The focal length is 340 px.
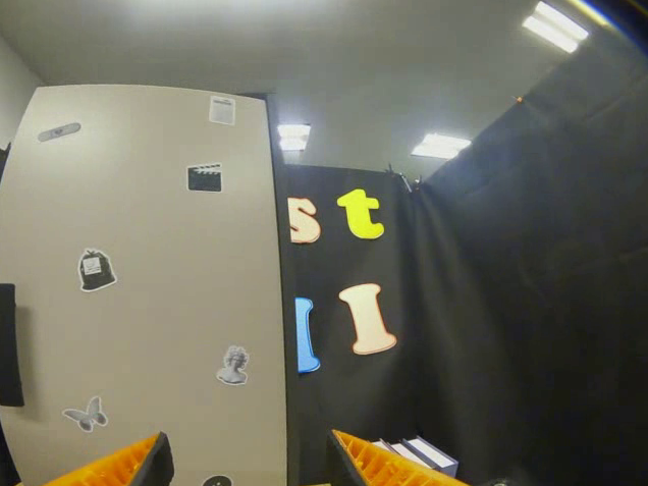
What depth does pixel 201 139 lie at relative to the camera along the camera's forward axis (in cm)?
40.6

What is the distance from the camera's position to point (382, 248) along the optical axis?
4.564ft

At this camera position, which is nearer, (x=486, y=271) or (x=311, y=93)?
(x=486, y=271)

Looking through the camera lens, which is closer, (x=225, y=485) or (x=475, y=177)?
(x=225, y=485)

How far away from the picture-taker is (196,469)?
0.284 metres

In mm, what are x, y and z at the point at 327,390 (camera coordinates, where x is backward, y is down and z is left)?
(-1035, 577, -34)

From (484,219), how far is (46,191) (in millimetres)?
1157

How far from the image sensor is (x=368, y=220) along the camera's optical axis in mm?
1459

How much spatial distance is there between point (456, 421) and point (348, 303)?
0.641 metres

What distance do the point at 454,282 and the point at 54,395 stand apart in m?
1.210

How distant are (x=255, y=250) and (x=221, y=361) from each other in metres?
0.162

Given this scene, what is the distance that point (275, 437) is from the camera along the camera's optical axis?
343 mm

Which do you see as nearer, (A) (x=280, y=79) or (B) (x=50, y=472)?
(B) (x=50, y=472)

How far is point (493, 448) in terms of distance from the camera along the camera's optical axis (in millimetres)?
705

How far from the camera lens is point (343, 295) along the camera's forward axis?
1239 mm

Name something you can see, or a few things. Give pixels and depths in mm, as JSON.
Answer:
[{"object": "handle", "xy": [4, 344], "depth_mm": 192}, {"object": "door", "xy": [143, 315], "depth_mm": 309}]

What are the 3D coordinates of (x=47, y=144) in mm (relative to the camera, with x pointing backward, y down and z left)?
(-283, -162, 327)

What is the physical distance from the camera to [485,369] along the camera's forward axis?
88.8 cm
